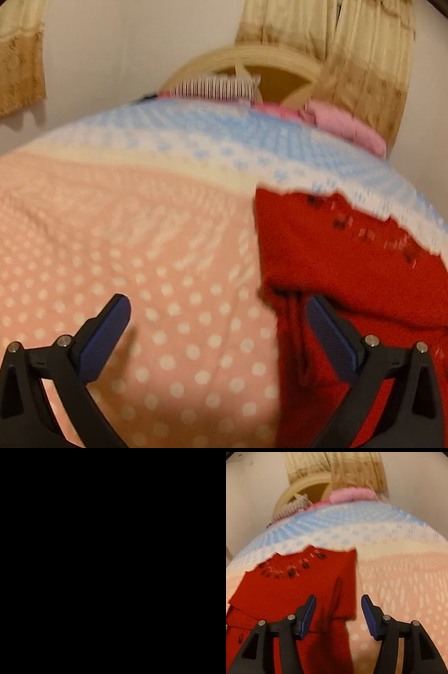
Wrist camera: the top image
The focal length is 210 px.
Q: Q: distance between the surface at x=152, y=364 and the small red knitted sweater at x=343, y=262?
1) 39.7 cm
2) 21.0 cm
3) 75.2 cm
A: 2)
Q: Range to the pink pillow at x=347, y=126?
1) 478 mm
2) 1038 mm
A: 2)
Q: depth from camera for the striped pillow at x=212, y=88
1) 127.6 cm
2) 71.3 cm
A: 1)
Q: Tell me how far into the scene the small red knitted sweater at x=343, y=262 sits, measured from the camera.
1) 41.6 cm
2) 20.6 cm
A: 2)
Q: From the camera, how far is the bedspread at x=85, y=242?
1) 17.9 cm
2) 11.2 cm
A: 1)
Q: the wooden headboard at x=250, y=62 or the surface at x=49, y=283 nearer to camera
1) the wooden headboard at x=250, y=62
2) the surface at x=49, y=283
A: 2)
